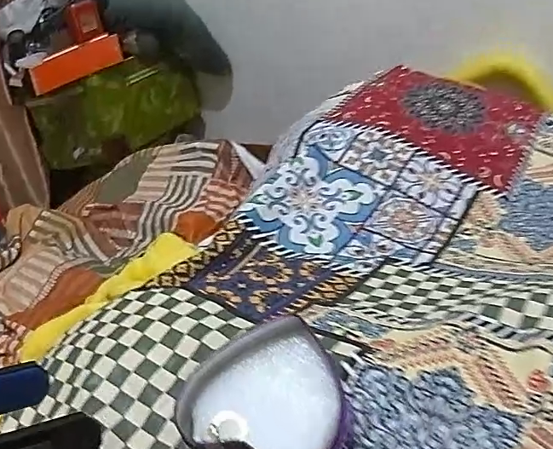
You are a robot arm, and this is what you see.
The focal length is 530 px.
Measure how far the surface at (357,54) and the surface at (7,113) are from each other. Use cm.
Approx. 118.4cm
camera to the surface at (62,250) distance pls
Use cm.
Approx. 93.3cm
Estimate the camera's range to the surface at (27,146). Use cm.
Approx. 173.4cm
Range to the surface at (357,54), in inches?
Approx. 58.5in
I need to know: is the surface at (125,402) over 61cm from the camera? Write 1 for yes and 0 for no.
0
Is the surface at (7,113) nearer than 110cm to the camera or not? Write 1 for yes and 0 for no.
0
